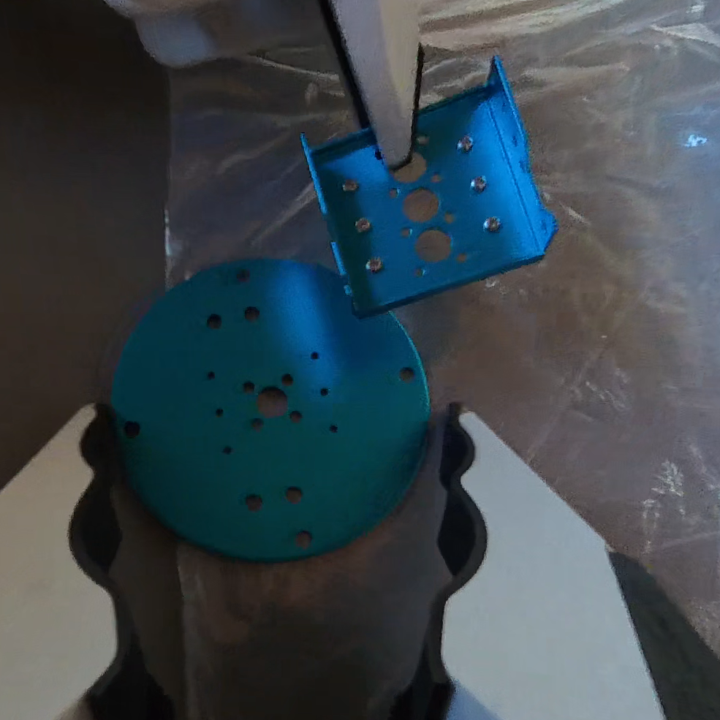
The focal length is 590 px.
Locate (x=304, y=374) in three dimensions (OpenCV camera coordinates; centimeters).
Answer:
(-1.5, 0.5, 14.8)

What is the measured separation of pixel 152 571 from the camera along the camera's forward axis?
0.131 m

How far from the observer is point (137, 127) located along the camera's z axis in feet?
0.576

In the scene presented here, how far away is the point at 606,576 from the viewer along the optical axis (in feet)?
0.280

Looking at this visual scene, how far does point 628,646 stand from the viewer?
0.074 meters

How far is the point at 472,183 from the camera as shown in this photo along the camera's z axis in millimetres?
142

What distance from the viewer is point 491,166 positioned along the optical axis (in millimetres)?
144

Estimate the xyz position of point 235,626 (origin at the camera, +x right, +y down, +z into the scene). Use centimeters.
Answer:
(-3.0, 6.5, 12.9)

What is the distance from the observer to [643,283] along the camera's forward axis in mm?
178

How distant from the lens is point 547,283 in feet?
0.572

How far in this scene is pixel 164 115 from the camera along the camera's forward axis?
0.178 m
